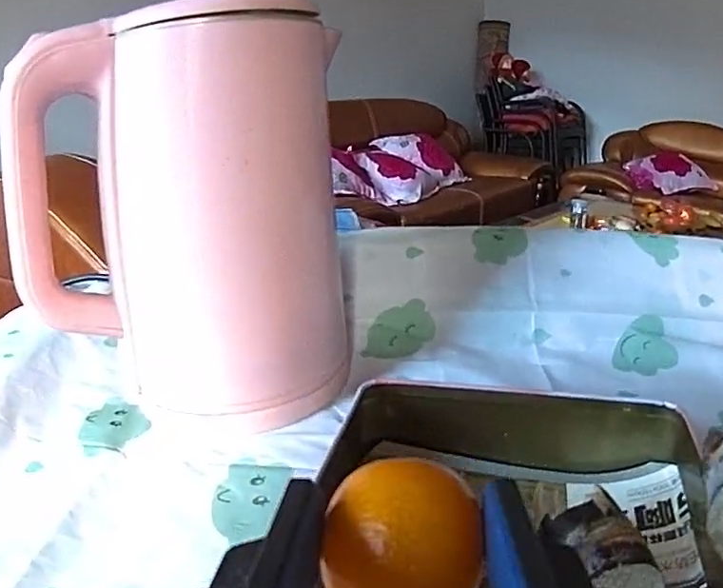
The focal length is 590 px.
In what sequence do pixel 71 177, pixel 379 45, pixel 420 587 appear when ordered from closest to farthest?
pixel 420 587, pixel 71 177, pixel 379 45

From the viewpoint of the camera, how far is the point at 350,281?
440mm

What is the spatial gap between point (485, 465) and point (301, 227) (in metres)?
0.153

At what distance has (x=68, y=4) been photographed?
2018 millimetres

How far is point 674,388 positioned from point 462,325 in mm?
154

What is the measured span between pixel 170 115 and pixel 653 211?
218.6cm

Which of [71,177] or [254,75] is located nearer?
[254,75]

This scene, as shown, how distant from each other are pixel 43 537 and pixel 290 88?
0.244m

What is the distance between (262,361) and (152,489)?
0.089 metres

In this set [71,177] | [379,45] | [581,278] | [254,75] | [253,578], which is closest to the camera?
[253,578]

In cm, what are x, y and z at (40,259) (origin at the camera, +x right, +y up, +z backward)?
(-16.9, 2.2, -27.4)

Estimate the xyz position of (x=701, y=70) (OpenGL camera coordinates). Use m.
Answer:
(2.427, 1.698, -3.503)

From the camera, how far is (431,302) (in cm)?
42.1

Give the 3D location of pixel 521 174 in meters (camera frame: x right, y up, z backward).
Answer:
(0.969, 0.744, -3.427)

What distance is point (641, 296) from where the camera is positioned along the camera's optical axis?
0.411 metres

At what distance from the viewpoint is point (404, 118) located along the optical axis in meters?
3.448

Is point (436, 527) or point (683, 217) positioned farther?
point (683, 217)

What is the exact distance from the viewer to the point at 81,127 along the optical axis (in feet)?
7.290

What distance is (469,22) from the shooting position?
4.293 meters

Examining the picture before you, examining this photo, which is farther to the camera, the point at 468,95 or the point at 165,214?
the point at 468,95

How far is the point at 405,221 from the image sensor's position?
246.8cm

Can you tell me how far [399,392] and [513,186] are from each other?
3.137 meters

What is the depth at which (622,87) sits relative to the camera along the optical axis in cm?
390.6
